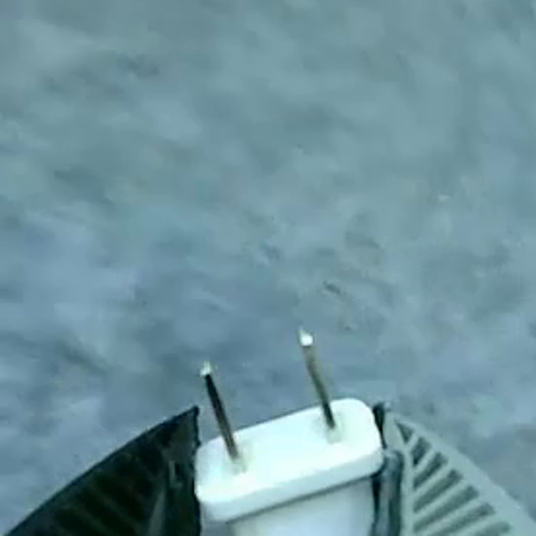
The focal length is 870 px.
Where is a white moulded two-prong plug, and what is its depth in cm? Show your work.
Pixel: (286, 482)
Endpoints: (197, 497), (373, 505)
Size in pixels = √((373 - 197)² + (505 - 497)²) = 176 px
True size ≈ 2.4 cm
Distance = focal length · true size / size in pixels = 870 · 2.4 / 176 = 11.9 cm
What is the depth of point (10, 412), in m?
0.16
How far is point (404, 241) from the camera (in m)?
0.14
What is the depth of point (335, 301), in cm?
14.4
